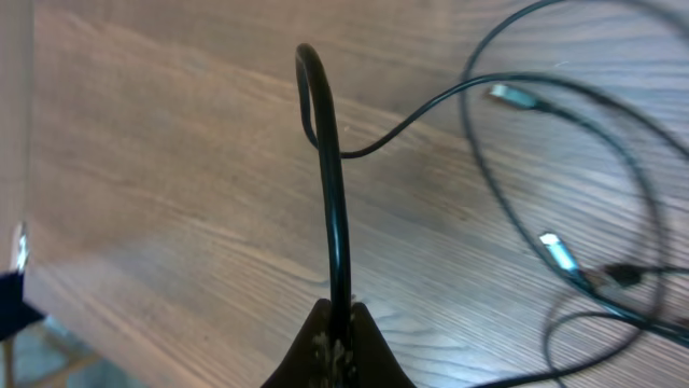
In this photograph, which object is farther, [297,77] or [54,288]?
[54,288]

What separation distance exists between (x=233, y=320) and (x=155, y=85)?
26.6 cm

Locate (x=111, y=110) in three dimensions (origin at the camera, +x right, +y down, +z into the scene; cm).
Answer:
(-27.0, -9.7, 40.0)

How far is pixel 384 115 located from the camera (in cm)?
28.5

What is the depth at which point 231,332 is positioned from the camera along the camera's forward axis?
38.4 cm

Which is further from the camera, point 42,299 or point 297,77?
point 42,299

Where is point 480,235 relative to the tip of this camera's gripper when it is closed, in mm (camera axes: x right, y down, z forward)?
(106, -2, 177)

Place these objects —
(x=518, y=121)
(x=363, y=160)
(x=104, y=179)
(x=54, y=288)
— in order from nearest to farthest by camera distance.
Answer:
(x=518, y=121) → (x=363, y=160) → (x=104, y=179) → (x=54, y=288)

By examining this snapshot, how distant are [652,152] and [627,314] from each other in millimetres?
113

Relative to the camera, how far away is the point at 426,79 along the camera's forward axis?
0.881ft

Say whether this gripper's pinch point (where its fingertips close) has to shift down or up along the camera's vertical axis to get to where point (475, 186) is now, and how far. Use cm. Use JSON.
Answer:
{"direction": "up", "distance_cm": 4.0}

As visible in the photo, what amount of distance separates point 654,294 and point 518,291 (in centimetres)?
8.4

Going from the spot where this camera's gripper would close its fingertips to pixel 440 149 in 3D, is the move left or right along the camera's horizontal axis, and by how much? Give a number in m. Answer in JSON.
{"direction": "right", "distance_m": 0.075}

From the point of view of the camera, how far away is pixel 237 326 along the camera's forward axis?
0.380 meters

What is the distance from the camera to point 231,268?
1.214ft

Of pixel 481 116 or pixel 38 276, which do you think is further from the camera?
pixel 38 276

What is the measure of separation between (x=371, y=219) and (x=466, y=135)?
103 millimetres

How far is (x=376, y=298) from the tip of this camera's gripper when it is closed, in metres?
0.228

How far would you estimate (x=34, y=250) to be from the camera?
0.503 metres

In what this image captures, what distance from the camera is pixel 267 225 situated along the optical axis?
345 millimetres

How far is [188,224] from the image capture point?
0.383m

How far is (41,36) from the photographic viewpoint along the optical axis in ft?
1.392

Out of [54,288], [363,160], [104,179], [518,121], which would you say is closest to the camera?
[518,121]

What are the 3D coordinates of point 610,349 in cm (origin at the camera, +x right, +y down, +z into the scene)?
(19.3, 11.3, 25.1)

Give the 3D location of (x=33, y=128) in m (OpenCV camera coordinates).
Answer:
(-0.413, -0.087, 0.459)

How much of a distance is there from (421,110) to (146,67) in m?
0.297

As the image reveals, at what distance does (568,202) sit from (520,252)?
0.163 ft
